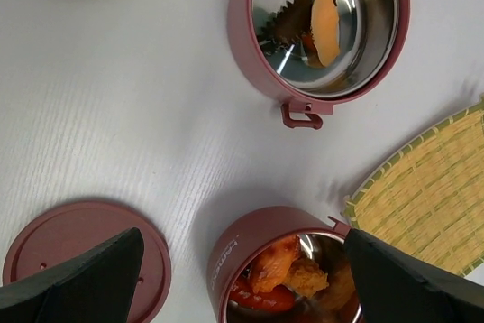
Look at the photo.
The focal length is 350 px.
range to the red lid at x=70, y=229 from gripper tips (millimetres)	233
